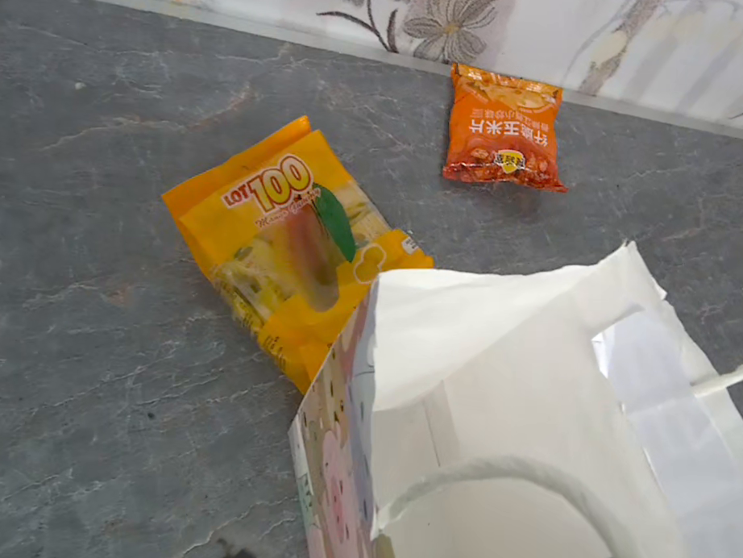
(1) Could you tell me whether the orange packet near (501, 109) would fit into a gap 9 inches wide? Answer yes or no.
Solution: yes
(2) Distance, the yellow-orange mango gummy packet near (292, 243) to the orange packet near (501, 109) (inches)?
Solution: ~11.5 inches
(3) whats closer to the camera the orange packet near (501, 109) or the yellow-orange mango gummy packet near (292, 243)
Solution: the yellow-orange mango gummy packet
